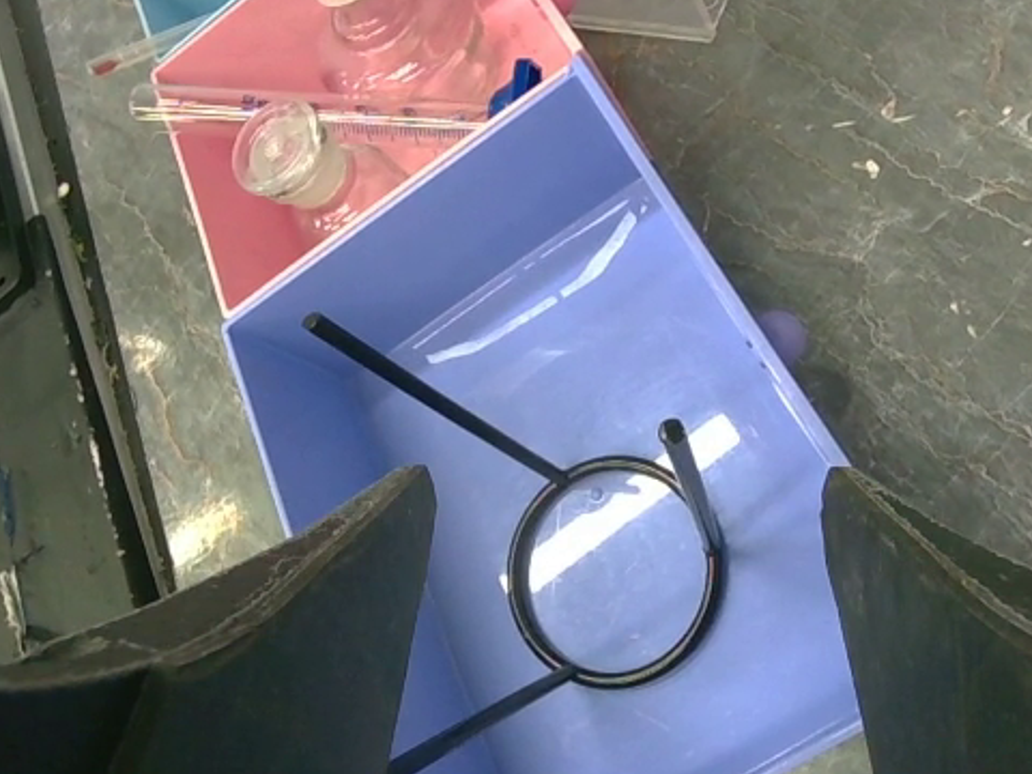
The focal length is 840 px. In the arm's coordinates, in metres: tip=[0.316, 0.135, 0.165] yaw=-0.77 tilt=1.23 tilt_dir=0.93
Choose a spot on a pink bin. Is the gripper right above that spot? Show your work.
Pink bin: at (261, 44)
Where the gripper would land: (777, 582)
Error right in the image ≈ -0.215 m
Error up in the image ≈ 0.246 m
Image right, in the arm's axes = (cos(yaw), sin(yaw)) = (cos(-0.77), sin(-0.77)) = (0.718, -0.696)
Image up, in the arm's axes = (-sin(yaw), cos(yaw)) = (0.696, 0.718)
Move = error right × image right + error up × image up = -0.215 × (0.718, -0.696) + 0.246 × (0.696, 0.718) = (0.017, 0.326) m
Target = tip + move = (0.316, 0.135) + (0.017, 0.326) = (0.333, 0.461) m
Length of the move = √(0.017² + 0.326²) = 0.326 m
Lined up (within 0.02 m)? 0.326 ≥ 0.02, so no
